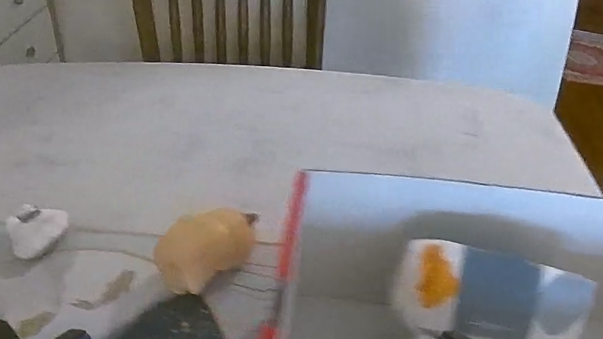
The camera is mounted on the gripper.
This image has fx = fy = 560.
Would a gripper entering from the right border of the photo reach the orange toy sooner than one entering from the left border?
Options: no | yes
no
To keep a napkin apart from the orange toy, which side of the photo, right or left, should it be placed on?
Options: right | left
right
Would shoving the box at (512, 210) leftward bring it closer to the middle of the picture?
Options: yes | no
yes
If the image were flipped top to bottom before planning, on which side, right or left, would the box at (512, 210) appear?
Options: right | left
right
